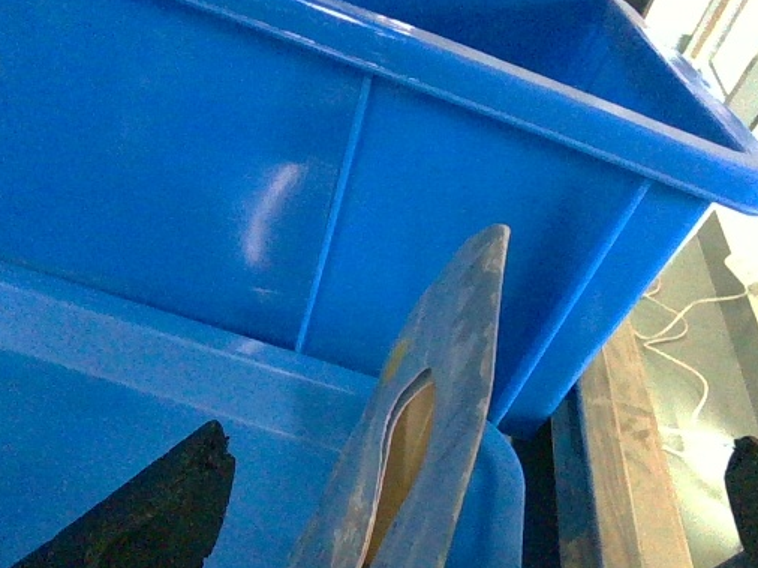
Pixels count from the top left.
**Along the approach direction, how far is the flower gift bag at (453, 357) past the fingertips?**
Around 1.4 cm

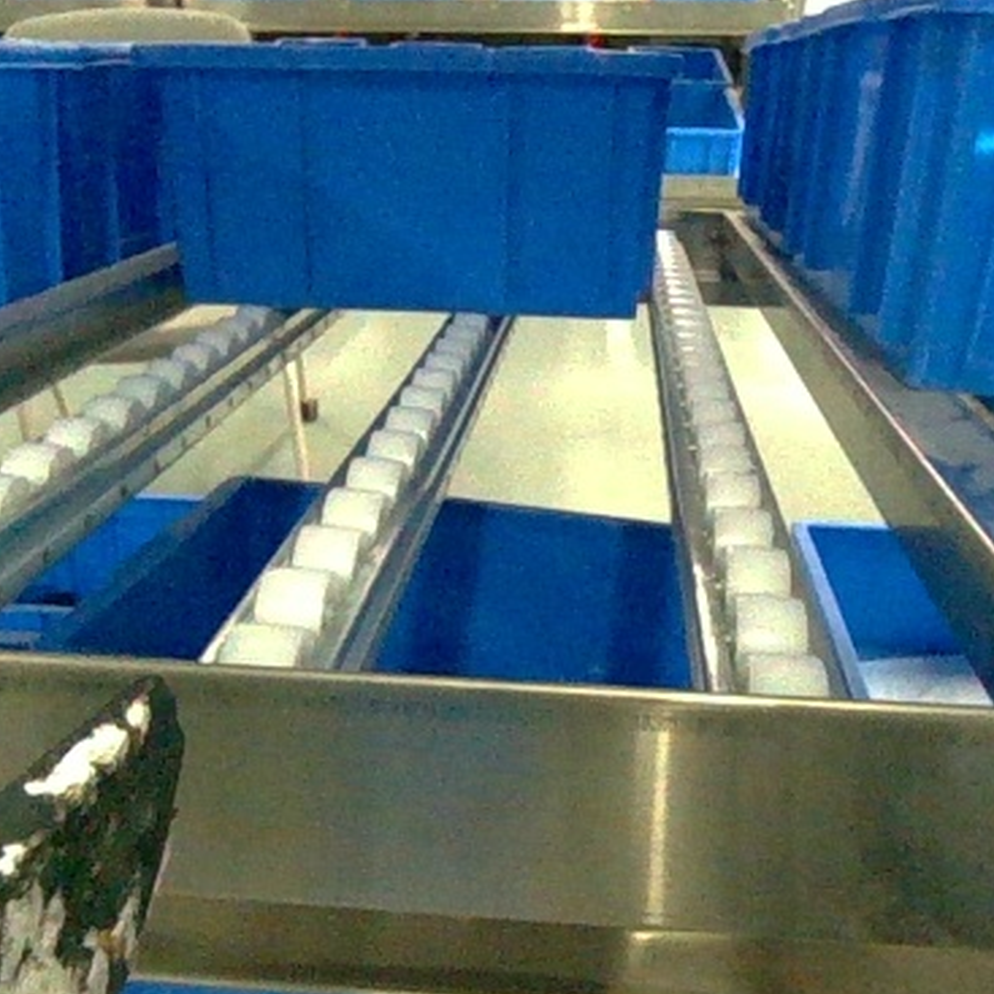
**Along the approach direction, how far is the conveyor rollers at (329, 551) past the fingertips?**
Around 25.2 cm

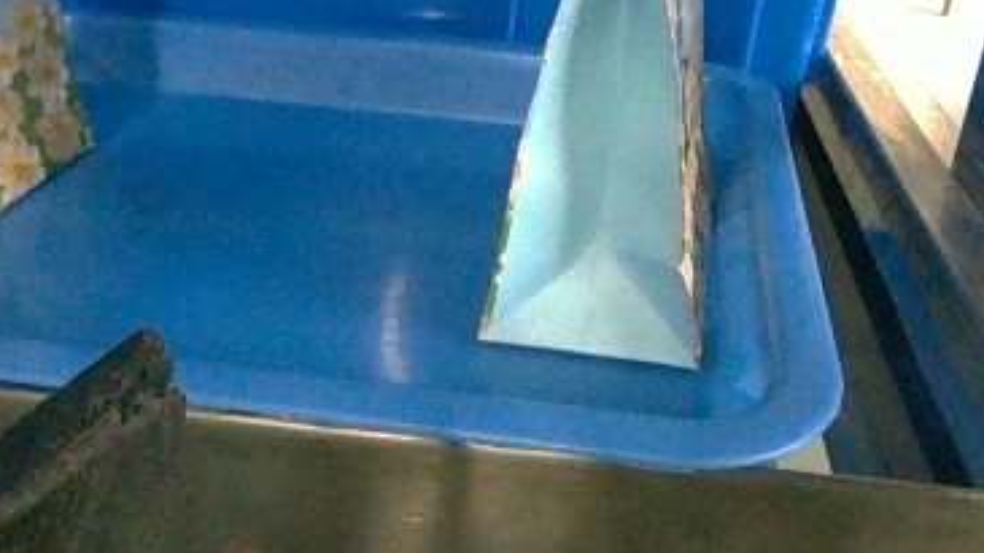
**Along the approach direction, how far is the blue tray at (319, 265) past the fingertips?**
Around 18.3 cm

